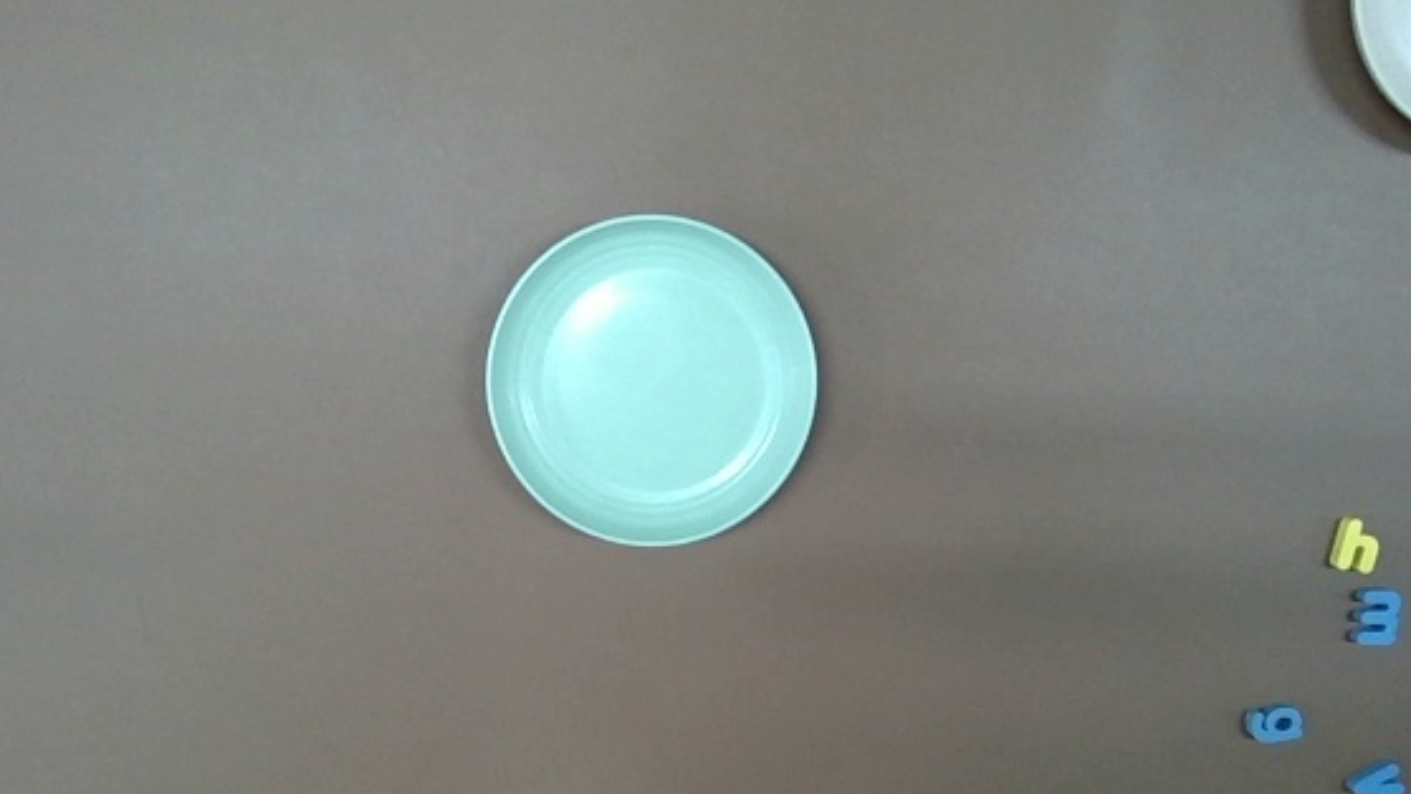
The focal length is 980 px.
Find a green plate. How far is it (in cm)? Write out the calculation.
Pixel: (651, 380)
Opposite edges: (484, 381), (818, 381)
Apparent span = 818 - 484 = 334 px
True span ≈ 20.2 cm
Depth = focal length * true span / apparent span = 980 * 20.2 / 334 = 59.3 cm
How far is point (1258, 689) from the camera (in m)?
0.649
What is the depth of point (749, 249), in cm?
57.5
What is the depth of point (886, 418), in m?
0.618
